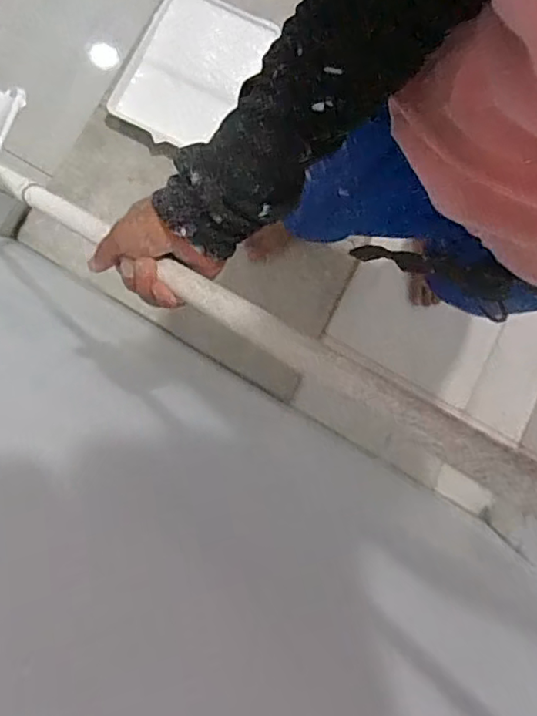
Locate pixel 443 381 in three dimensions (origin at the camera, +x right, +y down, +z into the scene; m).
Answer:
(0.374, 0.013, 1.422)

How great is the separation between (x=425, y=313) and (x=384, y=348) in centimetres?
12.6

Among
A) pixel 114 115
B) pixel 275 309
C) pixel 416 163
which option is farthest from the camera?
pixel 275 309

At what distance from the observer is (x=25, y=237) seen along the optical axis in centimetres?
122.2

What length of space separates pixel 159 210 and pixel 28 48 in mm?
1203

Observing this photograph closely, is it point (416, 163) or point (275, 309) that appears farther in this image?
point (275, 309)

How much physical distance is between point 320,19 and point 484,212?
0.169m

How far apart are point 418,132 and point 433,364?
3.434 feet

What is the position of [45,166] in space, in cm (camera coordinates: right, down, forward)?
(-49.5, -42.1, 119.0)

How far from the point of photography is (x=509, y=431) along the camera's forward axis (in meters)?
1.412

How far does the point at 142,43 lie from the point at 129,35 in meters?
0.355

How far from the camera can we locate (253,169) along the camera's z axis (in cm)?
39.6

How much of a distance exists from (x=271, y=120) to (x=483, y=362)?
114.1 cm

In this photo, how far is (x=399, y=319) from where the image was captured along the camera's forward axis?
4.680ft

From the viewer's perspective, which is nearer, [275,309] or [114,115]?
[114,115]

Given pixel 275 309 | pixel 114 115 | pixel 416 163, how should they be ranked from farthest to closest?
pixel 275 309 → pixel 114 115 → pixel 416 163

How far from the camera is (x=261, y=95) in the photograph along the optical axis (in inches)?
14.90

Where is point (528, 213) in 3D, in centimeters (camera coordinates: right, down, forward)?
(15.3, -9.0, 35.4)

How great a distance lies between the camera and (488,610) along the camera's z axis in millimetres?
836

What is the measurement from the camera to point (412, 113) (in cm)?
42.5

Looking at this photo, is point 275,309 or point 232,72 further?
point 275,309

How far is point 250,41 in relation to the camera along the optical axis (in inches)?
45.44

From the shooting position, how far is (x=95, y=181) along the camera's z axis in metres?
1.231
